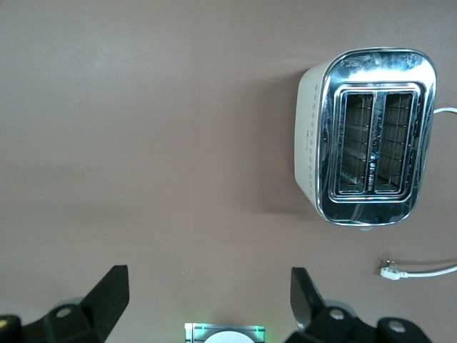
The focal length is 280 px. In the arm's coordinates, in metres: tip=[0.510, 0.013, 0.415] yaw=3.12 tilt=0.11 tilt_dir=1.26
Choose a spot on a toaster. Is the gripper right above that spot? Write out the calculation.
Toaster: at (371, 143)
Where the gripper would land: (229, 156)
Gap right in the image ≈ 0.205 m
Gap up in the image ≈ 0.047 m
Image right, in the arm's axes = (cos(yaw), sin(yaw)) = (cos(3.12), sin(3.12)) = (-1.000, 0.022)
Image up, in the arm's axes = (-sin(yaw), cos(yaw)) = (-0.022, -1.000)
Move = gap right × image right + gap up × image up = 0.205 × (-1.000, 0.022) + 0.047 × (-0.022, -1.000) = (-0.206, -0.042) m
Target = tip + move = (0.510, 0.013) + (-0.206, -0.042) = (0.304, -0.029) m
Distance to move = √((-0.206)² + (-0.042)²) = 0.210 m
Lined up (within 0.02 m)? 0.210 ≥ 0.02, so no
